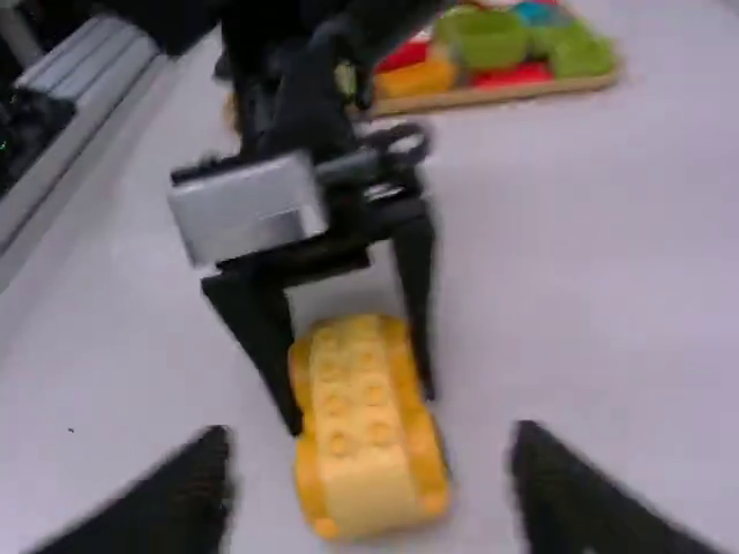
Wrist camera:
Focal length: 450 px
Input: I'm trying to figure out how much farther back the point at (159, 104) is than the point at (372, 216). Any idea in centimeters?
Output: About 31.2 centimetres.
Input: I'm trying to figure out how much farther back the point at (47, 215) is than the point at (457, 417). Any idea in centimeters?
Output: About 14.5 centimetres.
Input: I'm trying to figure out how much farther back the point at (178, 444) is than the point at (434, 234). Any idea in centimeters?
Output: About 3.8 centimetres.
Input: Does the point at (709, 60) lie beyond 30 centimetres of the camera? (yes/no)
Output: Yes.
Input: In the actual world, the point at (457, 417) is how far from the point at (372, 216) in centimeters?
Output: About 10.8 centimetres.
